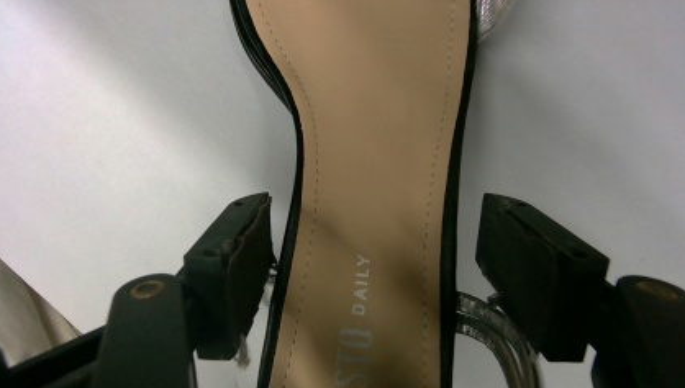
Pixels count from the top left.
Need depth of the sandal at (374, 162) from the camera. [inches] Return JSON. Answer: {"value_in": 4.2}
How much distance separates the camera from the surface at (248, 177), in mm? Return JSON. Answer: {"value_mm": 140}
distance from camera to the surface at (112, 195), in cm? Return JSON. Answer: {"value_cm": 14.4}
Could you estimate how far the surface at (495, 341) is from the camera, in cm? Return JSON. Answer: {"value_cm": 7.6}
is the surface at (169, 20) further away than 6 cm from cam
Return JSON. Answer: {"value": true}
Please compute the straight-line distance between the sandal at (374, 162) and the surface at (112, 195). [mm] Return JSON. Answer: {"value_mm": 110}
